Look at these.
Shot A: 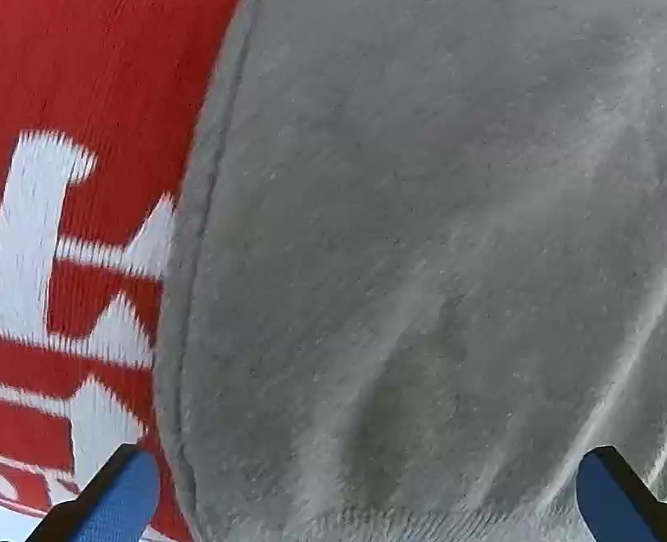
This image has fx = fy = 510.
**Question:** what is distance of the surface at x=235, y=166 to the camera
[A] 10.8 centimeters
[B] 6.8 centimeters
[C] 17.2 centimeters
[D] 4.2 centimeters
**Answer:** A

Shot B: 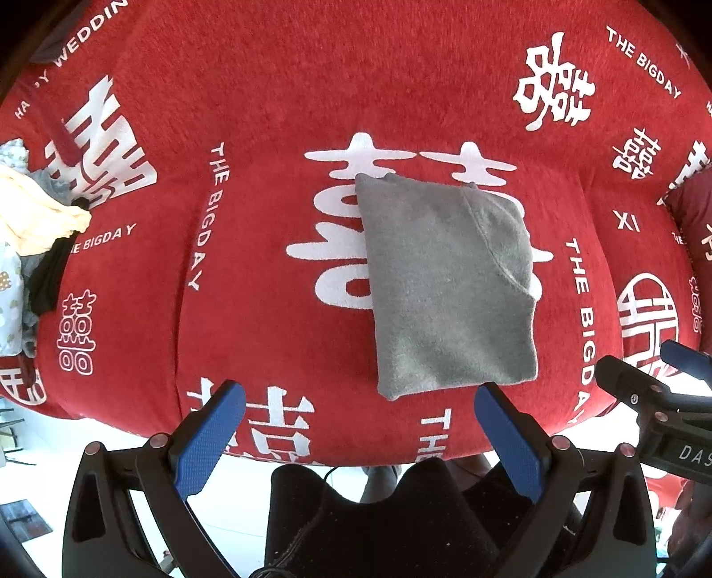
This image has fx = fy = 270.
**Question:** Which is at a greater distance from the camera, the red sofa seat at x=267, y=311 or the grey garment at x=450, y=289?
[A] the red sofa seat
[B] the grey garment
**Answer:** A

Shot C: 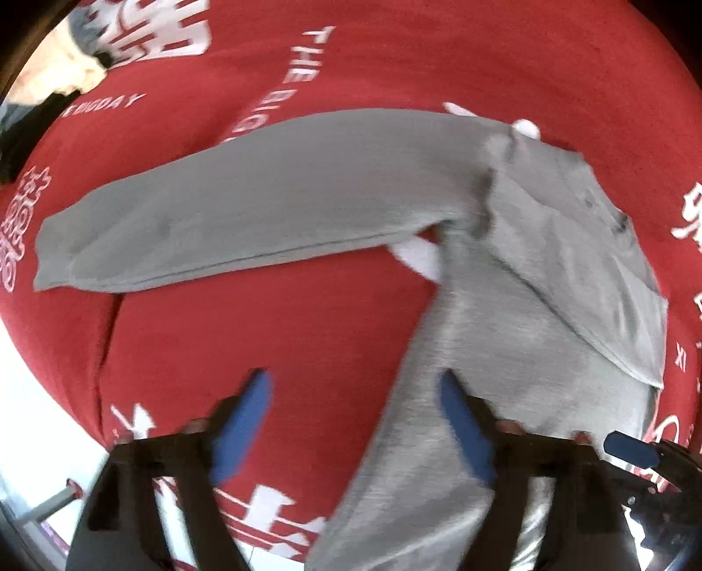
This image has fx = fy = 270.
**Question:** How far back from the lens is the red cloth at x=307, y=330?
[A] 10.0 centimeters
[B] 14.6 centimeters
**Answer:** B

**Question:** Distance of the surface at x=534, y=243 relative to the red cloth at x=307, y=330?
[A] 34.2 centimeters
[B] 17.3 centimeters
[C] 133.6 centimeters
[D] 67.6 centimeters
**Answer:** B

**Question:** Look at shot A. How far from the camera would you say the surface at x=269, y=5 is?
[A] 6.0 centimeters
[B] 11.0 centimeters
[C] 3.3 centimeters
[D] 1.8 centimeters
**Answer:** B

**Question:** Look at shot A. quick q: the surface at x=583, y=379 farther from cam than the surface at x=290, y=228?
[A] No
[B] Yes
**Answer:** B

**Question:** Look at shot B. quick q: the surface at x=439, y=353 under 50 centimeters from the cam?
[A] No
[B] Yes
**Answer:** B

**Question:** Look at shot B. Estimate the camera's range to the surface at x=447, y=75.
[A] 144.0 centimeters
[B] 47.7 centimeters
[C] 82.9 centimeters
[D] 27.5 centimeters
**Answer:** D

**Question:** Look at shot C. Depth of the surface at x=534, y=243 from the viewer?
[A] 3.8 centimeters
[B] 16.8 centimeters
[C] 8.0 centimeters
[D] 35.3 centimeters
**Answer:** B

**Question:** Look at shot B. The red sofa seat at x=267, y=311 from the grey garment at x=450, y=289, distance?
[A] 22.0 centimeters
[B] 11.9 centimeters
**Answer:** A

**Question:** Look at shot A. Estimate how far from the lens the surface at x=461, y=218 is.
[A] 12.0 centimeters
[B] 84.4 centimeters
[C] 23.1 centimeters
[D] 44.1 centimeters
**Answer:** A

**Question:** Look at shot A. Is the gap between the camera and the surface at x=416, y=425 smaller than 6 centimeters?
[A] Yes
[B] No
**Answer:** B

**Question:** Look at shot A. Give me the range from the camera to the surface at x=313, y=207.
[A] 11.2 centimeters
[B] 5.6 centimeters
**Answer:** A

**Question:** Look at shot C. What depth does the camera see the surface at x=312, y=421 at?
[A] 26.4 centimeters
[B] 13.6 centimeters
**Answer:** B

